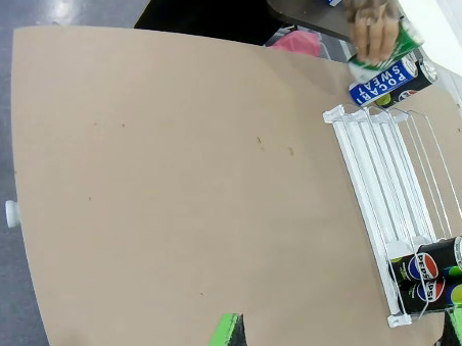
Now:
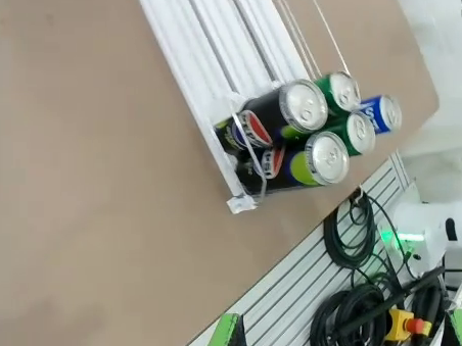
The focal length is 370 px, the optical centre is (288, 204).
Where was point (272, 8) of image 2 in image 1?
[415, 177]
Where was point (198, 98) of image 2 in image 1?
[378, 238]
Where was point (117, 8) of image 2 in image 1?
[332, 157]
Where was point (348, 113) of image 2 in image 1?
out of view
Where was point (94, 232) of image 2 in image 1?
[312, 322]
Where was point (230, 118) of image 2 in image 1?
[407, 257]
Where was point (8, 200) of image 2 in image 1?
[259, 283]
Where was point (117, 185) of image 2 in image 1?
[329, 291]
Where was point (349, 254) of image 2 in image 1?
out of view
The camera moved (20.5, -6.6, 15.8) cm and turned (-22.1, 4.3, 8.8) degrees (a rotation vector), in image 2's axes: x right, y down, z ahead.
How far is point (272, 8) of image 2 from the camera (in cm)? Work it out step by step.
Match in image 1: (415, 177)
Lens distortion: too large to triangulate
Depth by eye ≈ 52.6 cm
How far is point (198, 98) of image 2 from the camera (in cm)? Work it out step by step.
Match in image 1: (378, 238)
Lens distortion: too large to triangulate
Depth by eye ≈ 43.3 cm
